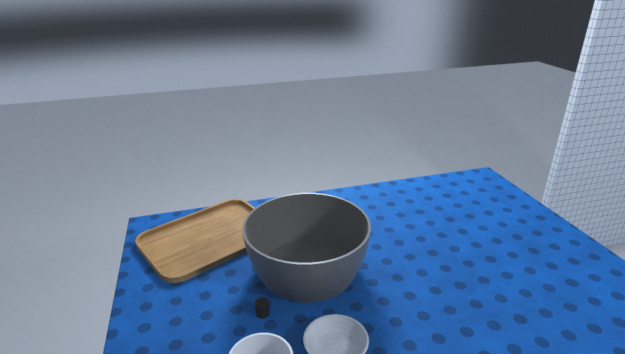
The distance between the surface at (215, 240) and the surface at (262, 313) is 0.250 metres.
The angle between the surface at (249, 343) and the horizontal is 83°.
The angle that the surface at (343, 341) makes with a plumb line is 89°.
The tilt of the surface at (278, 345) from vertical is 7°.
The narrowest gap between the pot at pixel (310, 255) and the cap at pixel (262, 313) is 0.023 metres.
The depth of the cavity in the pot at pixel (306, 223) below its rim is 0.097 metres.
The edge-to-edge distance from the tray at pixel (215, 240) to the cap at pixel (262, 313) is 0.151 metres.
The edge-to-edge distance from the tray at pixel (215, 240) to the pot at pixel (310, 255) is 0.028 metres.
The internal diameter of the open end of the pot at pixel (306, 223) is 0.222 metres.
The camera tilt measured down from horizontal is 27°.
